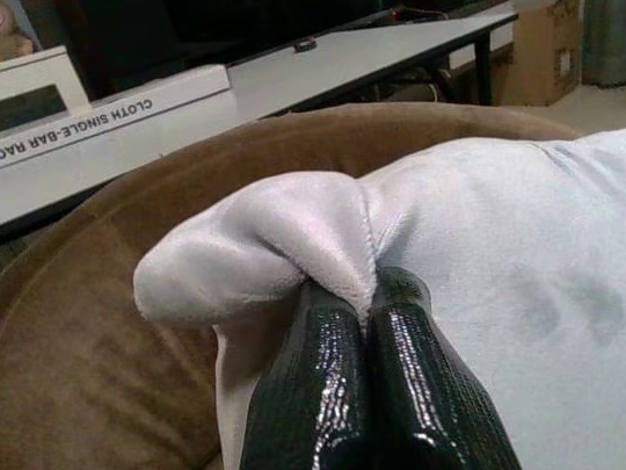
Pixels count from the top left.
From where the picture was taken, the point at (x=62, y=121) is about 97.4 centimetres away.
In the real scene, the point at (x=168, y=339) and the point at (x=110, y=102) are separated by 64.1 centimetres, point to point.
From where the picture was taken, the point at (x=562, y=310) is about 12.8 centimetres away.
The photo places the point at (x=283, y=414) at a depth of 6.1 centimetres.
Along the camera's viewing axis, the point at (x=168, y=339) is 58.4 centimetres out.
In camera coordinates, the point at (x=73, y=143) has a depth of 98.7 centimetres.
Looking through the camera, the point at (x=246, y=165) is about 65.8 centimetres away.
